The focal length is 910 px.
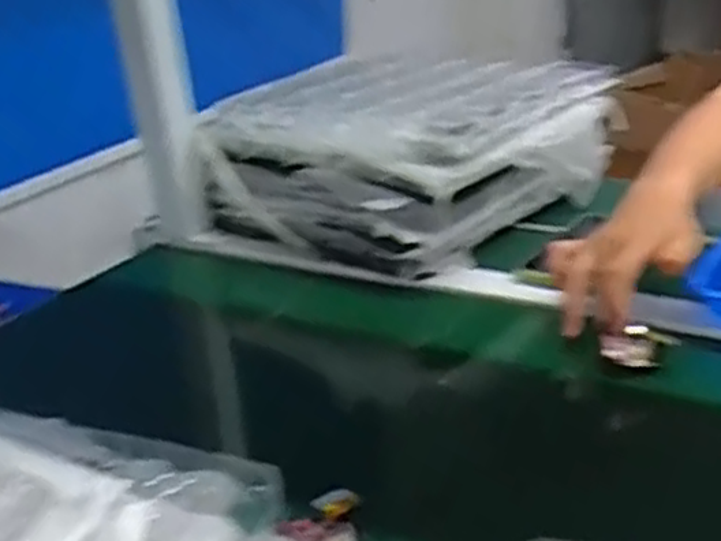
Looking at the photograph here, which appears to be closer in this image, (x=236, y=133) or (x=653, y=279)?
(x=653, y=279)

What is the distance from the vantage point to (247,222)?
895 mm

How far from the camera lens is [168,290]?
3.100 feet

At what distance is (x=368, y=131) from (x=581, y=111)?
0.254 meters

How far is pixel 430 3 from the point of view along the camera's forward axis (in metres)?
2.396

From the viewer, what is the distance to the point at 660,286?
0.654 meters

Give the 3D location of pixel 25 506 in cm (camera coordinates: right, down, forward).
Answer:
(-12.4, 8.7, 34.1)

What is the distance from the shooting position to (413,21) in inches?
93.72

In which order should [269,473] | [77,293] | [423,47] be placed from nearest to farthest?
[269,473] < [77,293] < [423,47]

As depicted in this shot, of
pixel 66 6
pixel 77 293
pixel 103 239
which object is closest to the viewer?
pixel 77 293

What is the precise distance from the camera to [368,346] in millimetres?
853

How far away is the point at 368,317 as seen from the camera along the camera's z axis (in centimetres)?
84.3

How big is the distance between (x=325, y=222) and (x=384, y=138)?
0.101 m

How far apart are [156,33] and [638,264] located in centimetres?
49.4

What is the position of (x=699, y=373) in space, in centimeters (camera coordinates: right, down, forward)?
(24.6, 7.5, 64.8)

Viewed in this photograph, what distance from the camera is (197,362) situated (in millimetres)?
962

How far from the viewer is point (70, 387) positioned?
896 mm

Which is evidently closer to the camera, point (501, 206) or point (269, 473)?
point (269, 473)

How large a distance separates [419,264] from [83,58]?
0.899 m

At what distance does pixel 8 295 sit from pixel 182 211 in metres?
0.440

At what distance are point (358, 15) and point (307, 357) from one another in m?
1.567

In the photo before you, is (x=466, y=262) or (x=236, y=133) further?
(x=236, y=133)

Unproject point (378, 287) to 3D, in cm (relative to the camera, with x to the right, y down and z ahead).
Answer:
(1.7, 1.6, 83.5)
